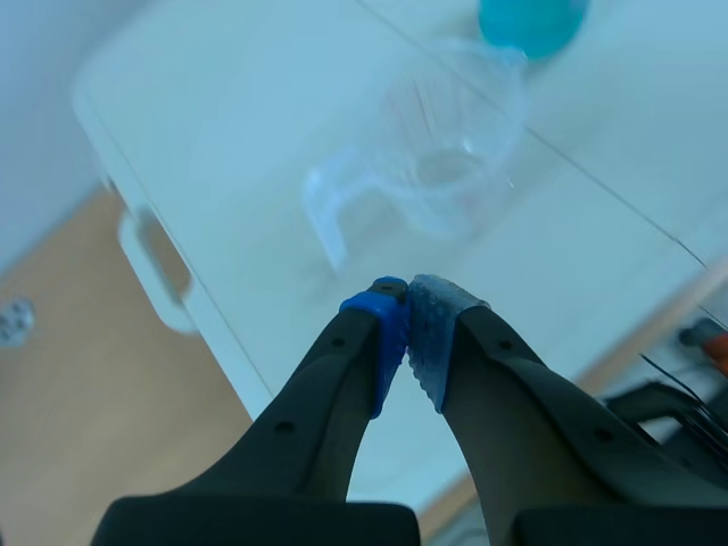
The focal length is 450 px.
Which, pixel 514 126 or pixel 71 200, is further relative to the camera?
pixel 71 200

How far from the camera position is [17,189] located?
0.640 metres

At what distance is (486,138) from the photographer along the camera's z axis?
31.0 cm

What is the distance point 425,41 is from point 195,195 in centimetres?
22.3

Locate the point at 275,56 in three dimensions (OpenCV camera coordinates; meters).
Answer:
(-0.081, -0.200, 0.392)

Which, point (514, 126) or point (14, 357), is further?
point (14, 357)

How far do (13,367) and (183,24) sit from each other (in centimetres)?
56.0

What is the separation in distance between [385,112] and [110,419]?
1.715ft

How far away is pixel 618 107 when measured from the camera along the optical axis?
28.9 cm

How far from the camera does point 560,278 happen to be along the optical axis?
268mm

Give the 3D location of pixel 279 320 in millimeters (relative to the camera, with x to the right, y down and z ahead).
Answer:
(-61, 26, 310)

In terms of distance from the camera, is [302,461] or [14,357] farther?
[14,357]

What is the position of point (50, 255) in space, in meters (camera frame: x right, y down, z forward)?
(-0.507, -0.043, 0.709)

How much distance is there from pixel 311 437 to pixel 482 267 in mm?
233

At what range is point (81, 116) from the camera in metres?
0.446

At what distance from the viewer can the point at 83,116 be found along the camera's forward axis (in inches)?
17.49

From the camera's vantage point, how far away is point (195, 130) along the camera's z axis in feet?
1.289

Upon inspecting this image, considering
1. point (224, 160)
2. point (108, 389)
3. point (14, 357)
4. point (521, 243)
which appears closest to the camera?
point (521, 243)

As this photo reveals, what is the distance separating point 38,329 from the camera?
26.33 inches

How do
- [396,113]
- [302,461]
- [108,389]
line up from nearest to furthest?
[302,461]
[396,113]
[108,389]

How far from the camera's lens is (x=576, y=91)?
0.987 feet

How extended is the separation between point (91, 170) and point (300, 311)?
572mm

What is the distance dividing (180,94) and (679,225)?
1.355ft
